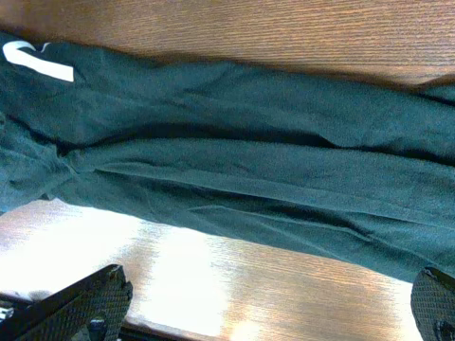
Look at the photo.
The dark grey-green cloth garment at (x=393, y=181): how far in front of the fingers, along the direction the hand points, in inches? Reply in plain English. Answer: For the fingertips to be even with the dark grey-green cloth garment, the arm must advance 5.9 inches.
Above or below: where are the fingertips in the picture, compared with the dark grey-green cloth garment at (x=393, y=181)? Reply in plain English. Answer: The fingertips appear below the dark grey-green cloth garment at (x=393, y=181) in the picture.
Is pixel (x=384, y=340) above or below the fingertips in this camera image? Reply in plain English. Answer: Pixel (x=384, y=340) appears below the fingertips in the camera image.
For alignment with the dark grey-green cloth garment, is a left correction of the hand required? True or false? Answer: false
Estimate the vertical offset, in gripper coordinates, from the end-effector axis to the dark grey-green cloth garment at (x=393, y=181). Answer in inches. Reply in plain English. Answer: The up/down move of the end effector in its own frame that lines it up with the dark grey-green cloth garment at (x=393, y=181) is 1.6 inches down.
